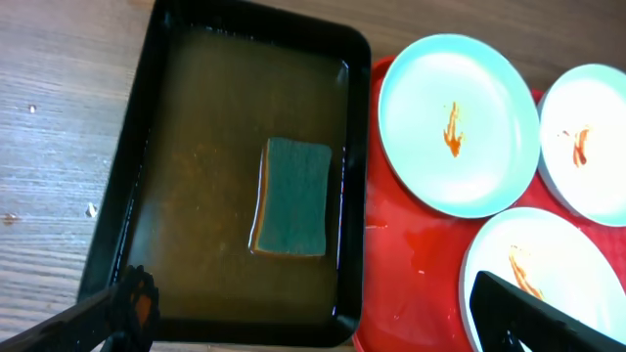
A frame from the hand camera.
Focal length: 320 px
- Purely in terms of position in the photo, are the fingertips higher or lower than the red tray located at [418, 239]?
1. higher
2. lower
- 2
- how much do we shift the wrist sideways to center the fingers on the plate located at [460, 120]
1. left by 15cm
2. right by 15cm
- 2
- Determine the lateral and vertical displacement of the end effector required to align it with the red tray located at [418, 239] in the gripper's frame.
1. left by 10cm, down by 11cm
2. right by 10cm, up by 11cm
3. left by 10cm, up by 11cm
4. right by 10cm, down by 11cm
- 4
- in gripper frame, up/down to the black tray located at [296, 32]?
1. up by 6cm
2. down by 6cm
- 1
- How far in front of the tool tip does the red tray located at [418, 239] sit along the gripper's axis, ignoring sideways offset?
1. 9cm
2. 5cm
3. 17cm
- 3
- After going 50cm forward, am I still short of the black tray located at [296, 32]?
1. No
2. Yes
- 1
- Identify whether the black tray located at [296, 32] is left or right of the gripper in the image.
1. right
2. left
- 2
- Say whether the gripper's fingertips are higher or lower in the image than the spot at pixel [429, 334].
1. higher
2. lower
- 1
